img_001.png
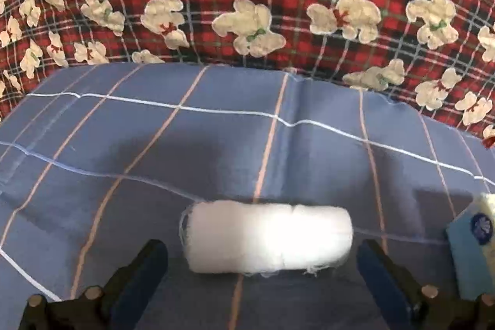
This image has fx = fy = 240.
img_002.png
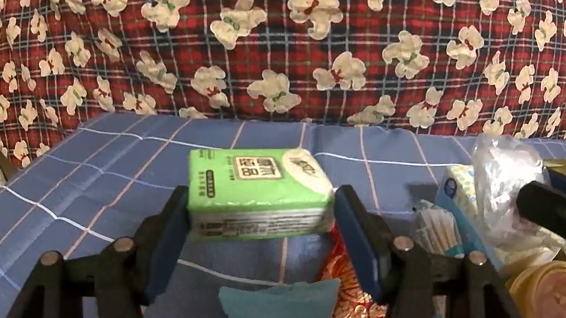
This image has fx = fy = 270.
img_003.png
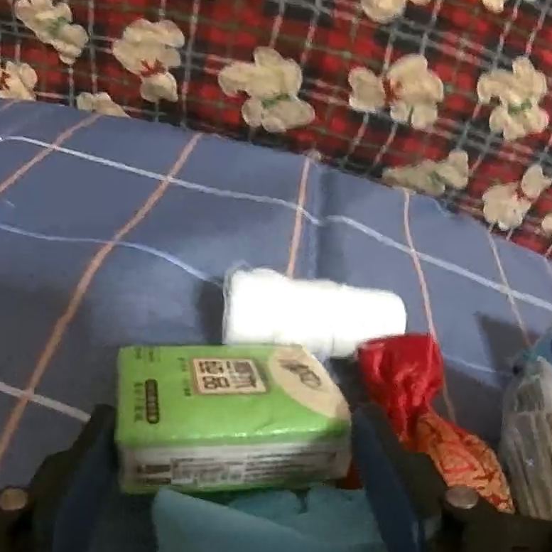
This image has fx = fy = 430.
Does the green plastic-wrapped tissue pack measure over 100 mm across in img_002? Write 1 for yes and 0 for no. 0
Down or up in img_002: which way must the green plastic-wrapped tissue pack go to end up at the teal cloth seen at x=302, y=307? down
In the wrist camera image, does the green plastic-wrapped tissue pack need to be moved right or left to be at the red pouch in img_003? right
